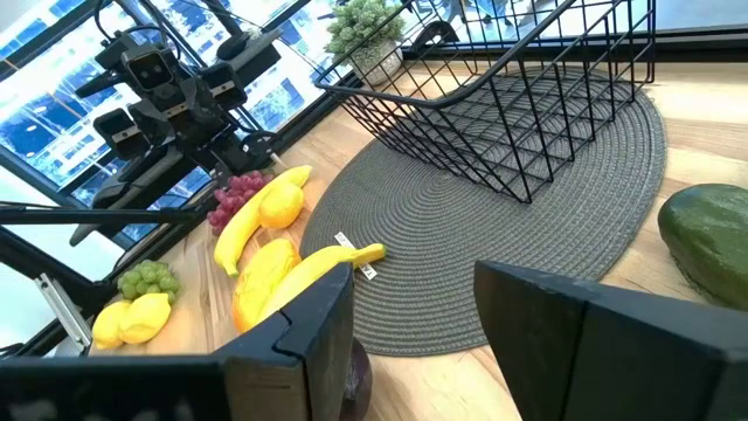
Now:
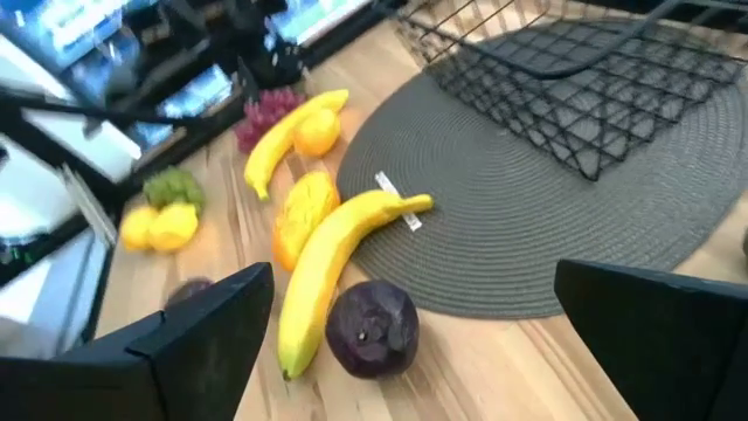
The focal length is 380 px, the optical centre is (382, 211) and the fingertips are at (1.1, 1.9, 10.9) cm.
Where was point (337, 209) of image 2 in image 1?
[294, 269]
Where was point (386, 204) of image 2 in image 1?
[341, 257]
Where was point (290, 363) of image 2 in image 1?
out of view
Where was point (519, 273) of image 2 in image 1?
[468, 302]
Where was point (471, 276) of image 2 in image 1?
[424, 314]
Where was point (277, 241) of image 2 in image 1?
[237, 309]
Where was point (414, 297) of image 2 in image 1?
[371, 345]
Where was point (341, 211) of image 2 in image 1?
[298, 269]
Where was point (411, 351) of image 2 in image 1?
[363, 399]
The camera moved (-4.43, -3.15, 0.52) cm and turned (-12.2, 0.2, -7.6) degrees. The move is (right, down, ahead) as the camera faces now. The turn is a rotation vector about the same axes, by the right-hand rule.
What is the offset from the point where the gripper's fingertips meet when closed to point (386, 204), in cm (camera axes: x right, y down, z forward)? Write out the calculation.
In image 1: (341, 257)
Lens distortion: small
With the camera's turn undone = (341, 257) rotated by (12.2, -0.2, 7.6) degrees = (339, 170)
Disparity in x = 339 - 386 = -47 px
Pixels from centre = 339 - 382 = -43 px
Depth = (focal length × move right - pixels from centre × move ahead) / disparity = (380 × (-4.43) - (-43) × 0.52) / (-47) = (-1683.4 - (-22.36)) / (-47) = -1661.04 / (-47) = 35.3 cm
Right of the camera = (x - centre x) × depth / focal length = (386 - 382) × 35.3 / 380 = 0.4 cm
Down from the camera = (y - centre y) × depth / focal length = (204 - 211) × 35.3 / 380 = -0.7 cm
Offset = (right, down, depth) - fingertips = (0.4, -0.7, 35.3) - (1.1, 1.9, 10.9) = (-0.7, -2.6, 24.4) cm
Is that point where the fingertips would close? no
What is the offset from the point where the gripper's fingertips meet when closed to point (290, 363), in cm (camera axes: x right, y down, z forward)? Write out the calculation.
In image 1: out of view, so can't triangulate
Depth ≈ 28.4 cm
Right of the camera = (x - centre x) × depth / focal length = (290 - 382) × 28.4 / 380 = -6.9 cm
Down from the camera = (y - centre y) × depth / focal length = (363 - 211) × 28.4 / 380 = 11.4 cm
Offset = (right, down, depth) - fingertips = (-6.9, 11.4, 28.4) - (1.1, 1.9, 10.9) = (-8.0, 9.5, 17.5) cm
Is that point where the fingertips would close? no
